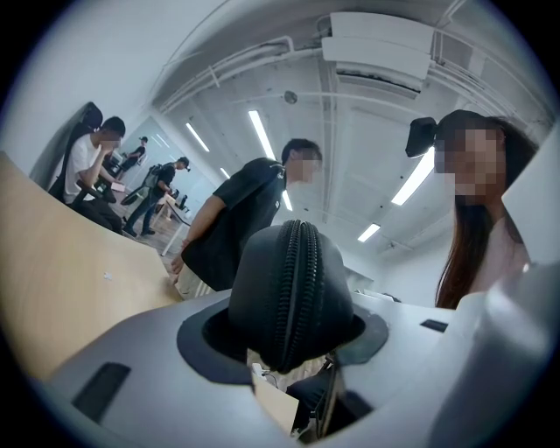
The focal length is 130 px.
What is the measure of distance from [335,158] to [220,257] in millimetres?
2717

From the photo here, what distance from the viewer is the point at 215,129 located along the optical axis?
3.494m

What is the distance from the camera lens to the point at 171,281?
0.479 metres

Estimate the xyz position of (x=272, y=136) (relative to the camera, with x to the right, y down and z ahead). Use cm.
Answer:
(-22.7, -201.7, 284.6)

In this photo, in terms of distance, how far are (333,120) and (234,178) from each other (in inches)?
90.03

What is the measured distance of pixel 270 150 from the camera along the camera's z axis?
92.19 inches

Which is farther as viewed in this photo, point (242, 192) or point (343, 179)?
point (343, 179)

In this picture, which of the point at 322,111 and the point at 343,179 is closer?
the point at 322,111

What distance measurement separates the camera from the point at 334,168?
101.93 inches

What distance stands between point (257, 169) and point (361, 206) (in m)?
3.129

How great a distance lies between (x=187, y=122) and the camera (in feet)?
9.763

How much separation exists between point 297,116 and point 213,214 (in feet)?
8.660

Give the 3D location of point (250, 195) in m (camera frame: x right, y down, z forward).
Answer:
(-0.131, -0.107, 0.539)

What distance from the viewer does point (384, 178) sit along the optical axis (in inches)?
80.73

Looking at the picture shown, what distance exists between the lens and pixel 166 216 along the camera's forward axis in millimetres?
3391

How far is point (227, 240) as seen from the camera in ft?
1.628

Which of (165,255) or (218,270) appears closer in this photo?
(218,270)
